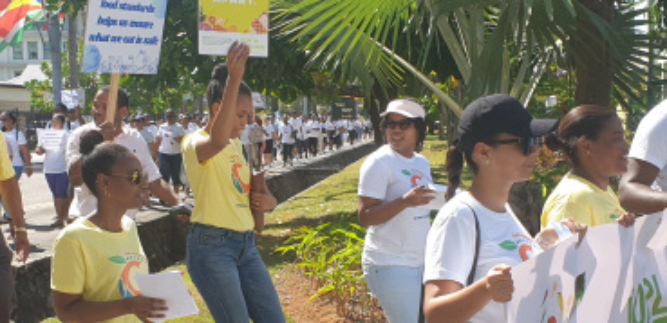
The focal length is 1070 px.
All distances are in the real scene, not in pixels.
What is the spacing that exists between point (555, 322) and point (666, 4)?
658 centimetres

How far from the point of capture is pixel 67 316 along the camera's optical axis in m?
3.82

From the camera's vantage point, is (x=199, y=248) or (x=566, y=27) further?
(x=566, y=27)

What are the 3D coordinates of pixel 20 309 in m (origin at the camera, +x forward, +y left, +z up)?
(8.92, 2.64, -1.25)

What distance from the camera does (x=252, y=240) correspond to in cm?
553

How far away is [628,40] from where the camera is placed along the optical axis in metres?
7.60

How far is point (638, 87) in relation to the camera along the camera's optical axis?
755 centimetres

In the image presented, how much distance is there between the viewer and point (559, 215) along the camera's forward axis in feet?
13.4

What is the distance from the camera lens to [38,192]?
77.1 feet

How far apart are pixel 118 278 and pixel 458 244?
4.60 feet

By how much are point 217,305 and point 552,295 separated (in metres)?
2.52

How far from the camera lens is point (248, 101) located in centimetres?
537

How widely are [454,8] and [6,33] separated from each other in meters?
16.1

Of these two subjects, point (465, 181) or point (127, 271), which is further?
point (465, 181)

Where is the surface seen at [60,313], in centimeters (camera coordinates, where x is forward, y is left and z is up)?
(385, 100, -55)

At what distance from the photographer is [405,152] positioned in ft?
18.4

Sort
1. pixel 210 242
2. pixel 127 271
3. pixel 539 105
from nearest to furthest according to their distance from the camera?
1. pixel 127 271
2. pixel 210 242
3. pixel 539 105

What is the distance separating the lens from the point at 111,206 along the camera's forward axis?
3.97 meters

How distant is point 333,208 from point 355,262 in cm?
653

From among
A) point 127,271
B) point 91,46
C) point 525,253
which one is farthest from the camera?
point 91,46

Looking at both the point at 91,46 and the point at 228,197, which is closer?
the point at 228,197

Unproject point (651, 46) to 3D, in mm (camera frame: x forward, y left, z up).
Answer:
(7603, -2211, 802)

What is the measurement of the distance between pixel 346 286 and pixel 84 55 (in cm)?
273
